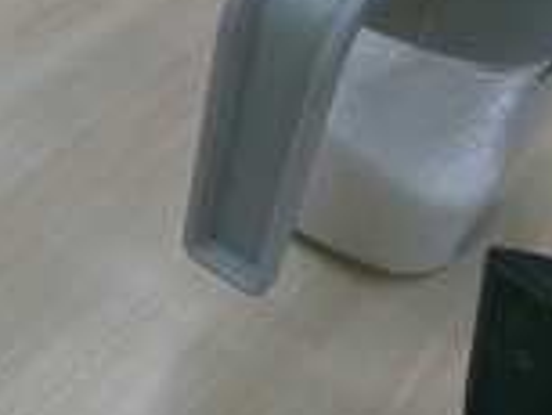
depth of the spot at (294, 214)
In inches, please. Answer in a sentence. The camera is 6.2 inches from the spot at (294, 214).
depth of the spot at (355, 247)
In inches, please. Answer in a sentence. The camera is 8.0 inches from the spot at (355, 247).
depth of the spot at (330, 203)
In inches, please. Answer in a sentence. The camera is 7.8 inches from the spot at (330, 203).
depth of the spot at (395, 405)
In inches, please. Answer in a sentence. The camera is 7.3 inches from the spot at (395, 405).
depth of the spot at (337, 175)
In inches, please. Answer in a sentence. The camera is 7.5 inches from the spot at (337, 175).
